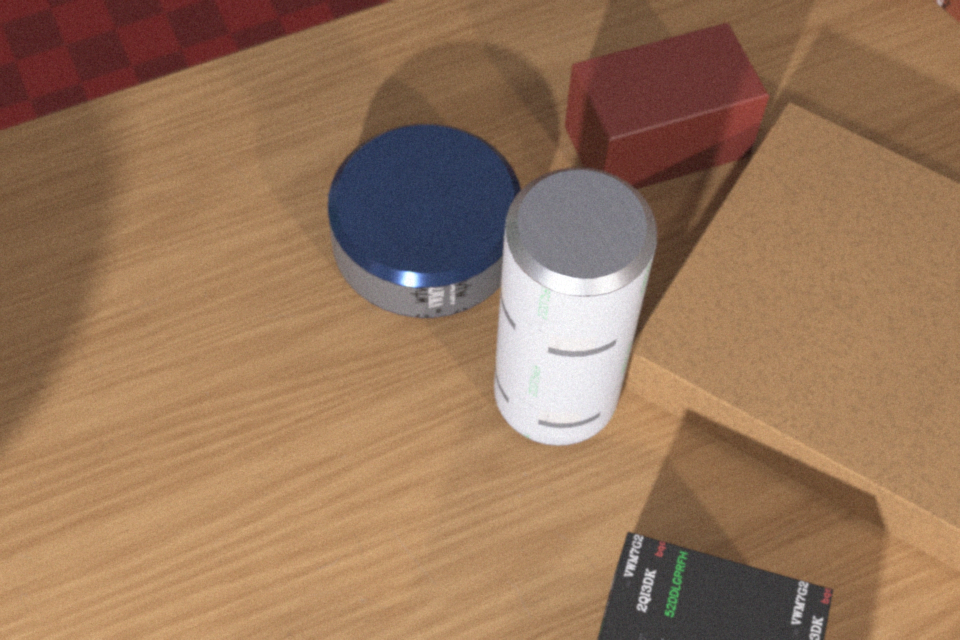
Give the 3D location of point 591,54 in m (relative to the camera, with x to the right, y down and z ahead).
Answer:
(0.055, -0.130, 0.709)

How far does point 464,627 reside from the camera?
0.569 meters

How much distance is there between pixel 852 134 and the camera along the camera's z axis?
0.650 meters

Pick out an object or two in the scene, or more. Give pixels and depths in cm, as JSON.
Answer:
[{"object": "block", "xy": [666, 107], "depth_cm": 63.5}]

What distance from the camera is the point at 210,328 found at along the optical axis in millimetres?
631

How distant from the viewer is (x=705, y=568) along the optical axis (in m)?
0.528

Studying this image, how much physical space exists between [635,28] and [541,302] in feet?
0.853

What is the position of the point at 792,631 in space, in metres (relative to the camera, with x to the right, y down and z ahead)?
(0.112, 0.111, 0.517)

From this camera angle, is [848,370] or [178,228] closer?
[848,370]

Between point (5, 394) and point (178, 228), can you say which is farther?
point (178, 228)

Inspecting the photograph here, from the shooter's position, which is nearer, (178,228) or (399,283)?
(399,283)

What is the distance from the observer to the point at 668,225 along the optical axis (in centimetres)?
66.2

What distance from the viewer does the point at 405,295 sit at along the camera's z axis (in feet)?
2.020

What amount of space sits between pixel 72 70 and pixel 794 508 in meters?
1.253

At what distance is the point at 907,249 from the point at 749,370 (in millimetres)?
94

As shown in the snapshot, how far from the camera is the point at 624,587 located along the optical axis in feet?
1.718

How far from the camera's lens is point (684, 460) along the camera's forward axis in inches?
23.86

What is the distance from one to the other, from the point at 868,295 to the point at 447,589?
21.5 centimetres
